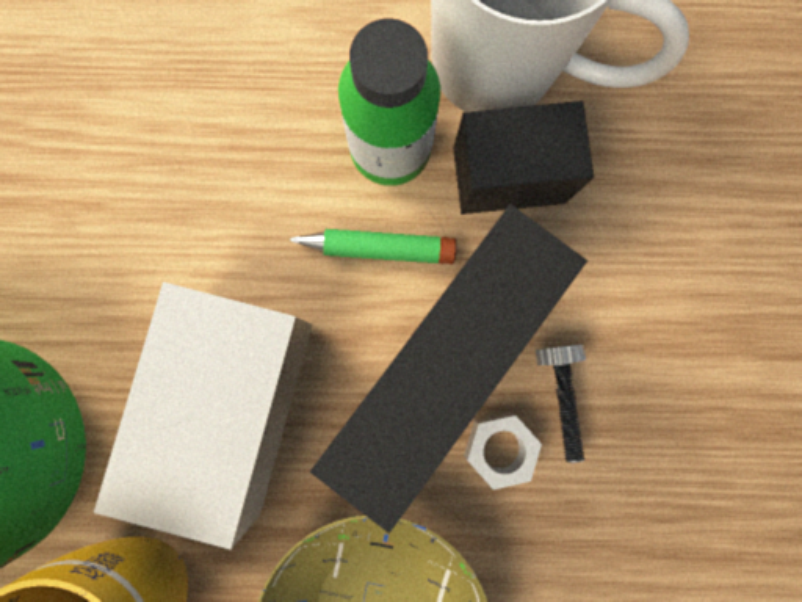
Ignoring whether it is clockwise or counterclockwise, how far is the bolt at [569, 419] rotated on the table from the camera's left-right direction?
83 deg
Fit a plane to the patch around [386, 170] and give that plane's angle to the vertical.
0 deg
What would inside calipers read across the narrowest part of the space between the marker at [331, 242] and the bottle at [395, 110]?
0.027 meters
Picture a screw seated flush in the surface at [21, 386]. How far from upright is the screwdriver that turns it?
89 deg
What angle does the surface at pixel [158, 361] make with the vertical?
90 deg
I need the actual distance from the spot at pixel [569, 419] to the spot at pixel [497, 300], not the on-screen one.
0.111 meters
